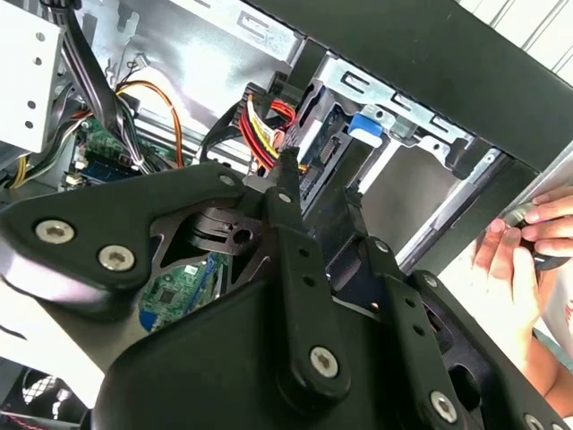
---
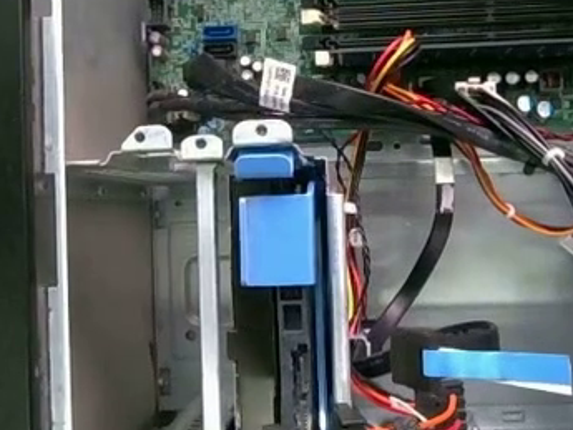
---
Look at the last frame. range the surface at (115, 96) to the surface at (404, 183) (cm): 15.0
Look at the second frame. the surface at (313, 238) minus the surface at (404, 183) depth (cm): -15.0
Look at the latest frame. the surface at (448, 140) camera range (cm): 27.5
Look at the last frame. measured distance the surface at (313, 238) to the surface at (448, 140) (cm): 11.0
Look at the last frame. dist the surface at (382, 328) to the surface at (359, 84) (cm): 11.8
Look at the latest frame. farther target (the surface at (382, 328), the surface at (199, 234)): surface at (382, 328)
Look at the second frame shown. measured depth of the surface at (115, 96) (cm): 28.8
